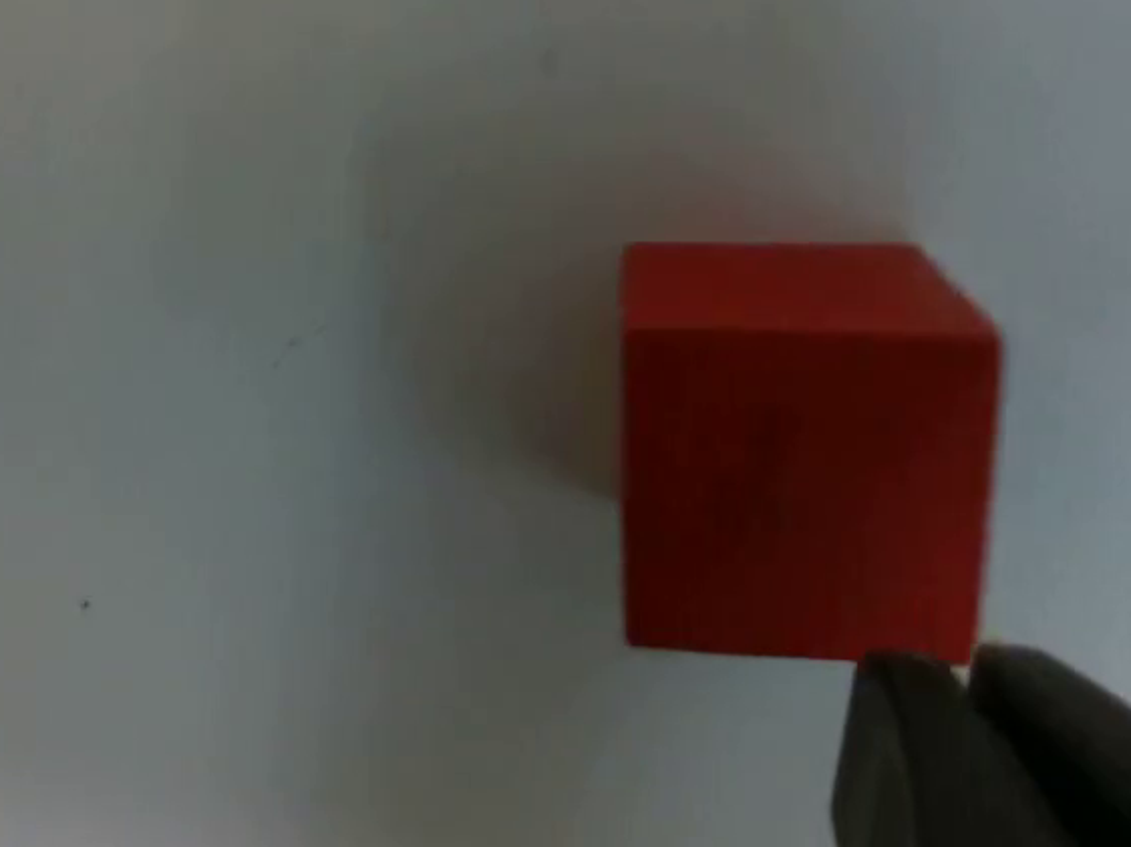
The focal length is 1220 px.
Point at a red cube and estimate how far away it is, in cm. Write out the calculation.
Pixel: (812, 385)
Endpoints: (623, 450), (993, 454)
Span in the image = sqrt((993 - 623)^2 + (454 - 450)^2) = 370 px
Physical span ≈ 5.0 cm
Distance from the camera = focal length * physical span / span in the image = 1220 * 5.0 / 370 = 16.5 cm
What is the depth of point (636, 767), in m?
0.247
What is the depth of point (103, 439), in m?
0.243
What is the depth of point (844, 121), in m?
0.207
